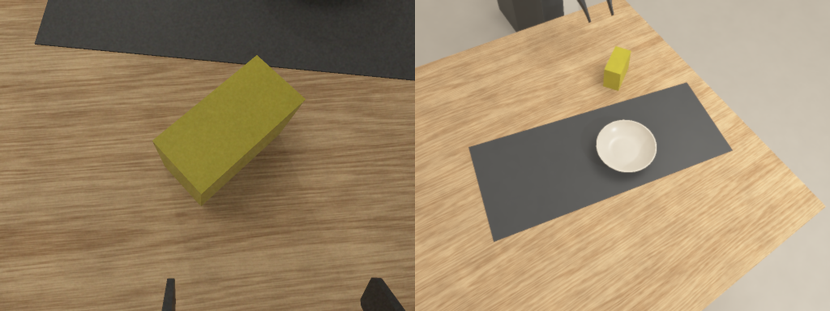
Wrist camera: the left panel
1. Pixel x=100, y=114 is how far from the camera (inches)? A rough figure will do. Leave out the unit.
11
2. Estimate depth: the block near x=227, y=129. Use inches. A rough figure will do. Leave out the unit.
8
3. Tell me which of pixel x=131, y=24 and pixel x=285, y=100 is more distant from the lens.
pixel x=131, y=24
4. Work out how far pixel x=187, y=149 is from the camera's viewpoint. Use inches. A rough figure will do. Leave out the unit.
8
